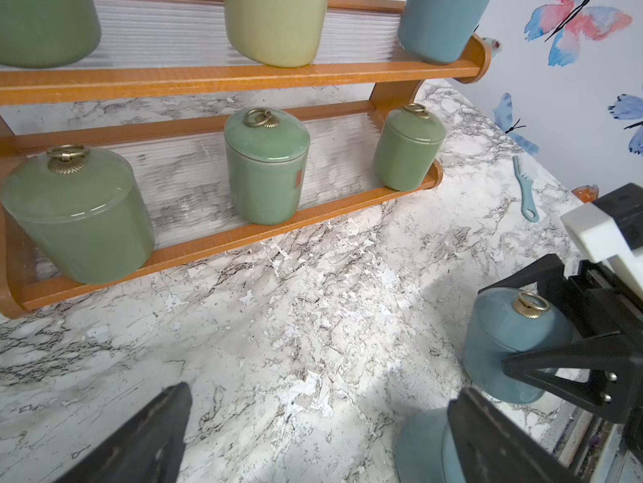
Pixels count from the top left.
**Question:** Seen from the camera, would moving rightward make the gripper's sideways miss of the sage green canister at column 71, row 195 worse?
(A) no
(B) yes
**Answer:** (B)

**Question:** Reading this photo right to left, which comes first, the sage green canister or the blue jar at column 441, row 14?
(A) the sage green canister
(B) the blue jar
**Answer:** (B)

**Question:** If a conveyor moved the blue jar sideways until it reached the gripper, would it carry the blue jar left or right in the camera image?
(A) left
(B) right
**Answer:** (A)

